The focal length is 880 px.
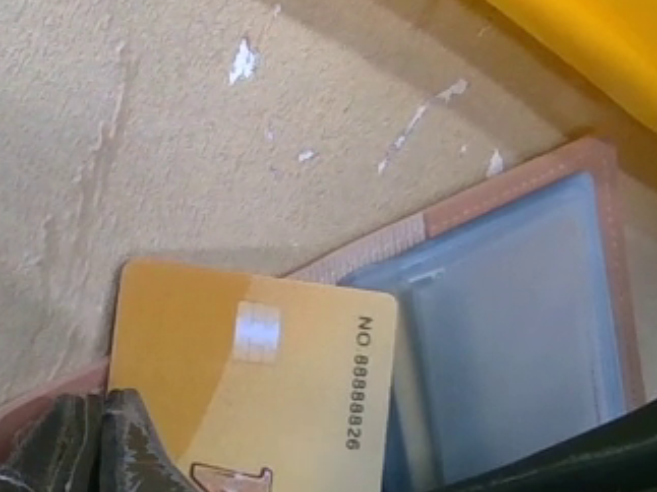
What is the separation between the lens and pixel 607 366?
9.57 inches

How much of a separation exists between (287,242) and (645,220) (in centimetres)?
11.5

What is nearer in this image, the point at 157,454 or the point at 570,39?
the point at 157,454

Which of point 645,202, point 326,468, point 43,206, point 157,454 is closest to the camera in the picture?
point 157,454

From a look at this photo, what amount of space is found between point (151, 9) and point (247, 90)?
2.4 centimetres

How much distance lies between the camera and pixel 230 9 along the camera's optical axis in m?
0.160

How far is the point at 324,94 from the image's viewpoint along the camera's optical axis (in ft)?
0.577

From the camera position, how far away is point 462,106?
200 mm

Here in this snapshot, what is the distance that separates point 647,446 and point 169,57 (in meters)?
0.108

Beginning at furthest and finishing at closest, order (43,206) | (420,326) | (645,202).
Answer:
1. (645,202)
2. (420,326)
3. (43,206)

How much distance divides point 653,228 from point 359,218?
0.100m

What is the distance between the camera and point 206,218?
0.161 meters

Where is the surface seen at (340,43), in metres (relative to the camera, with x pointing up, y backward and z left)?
(0.040, -0.177, -0.002)

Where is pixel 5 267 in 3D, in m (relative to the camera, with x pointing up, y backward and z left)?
(-0.003, -0.137, 0.053)

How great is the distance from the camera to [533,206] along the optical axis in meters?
0.218

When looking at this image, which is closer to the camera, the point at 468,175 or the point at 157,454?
the point at 157,454

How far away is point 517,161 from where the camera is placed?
21.3 centimetres

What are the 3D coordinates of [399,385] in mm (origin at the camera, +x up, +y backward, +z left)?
(-30, -194, -14)

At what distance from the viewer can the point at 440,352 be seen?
20.3 cm

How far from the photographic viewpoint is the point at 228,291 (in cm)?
15.6

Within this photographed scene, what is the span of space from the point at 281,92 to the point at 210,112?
0.054ft

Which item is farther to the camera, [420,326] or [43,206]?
[420,326]
